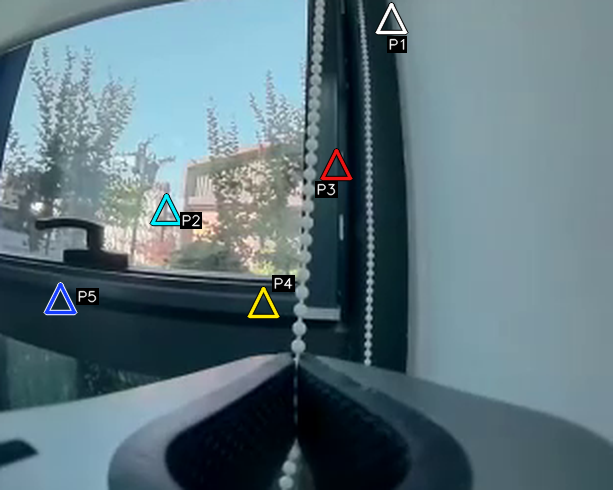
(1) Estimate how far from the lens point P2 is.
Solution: It's roughly 38.5 cm from the lens.
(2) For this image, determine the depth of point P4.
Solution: Estimated at 25.9 cm.
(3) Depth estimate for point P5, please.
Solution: About 27.6 cm from the camera.
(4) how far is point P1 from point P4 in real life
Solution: I get 29.4 cm.
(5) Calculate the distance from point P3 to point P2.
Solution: About 25.3 cm, straight-line.
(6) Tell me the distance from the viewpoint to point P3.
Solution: The camera is 26.3 cm from point P3.
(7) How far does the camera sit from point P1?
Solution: About 23.4 cm.
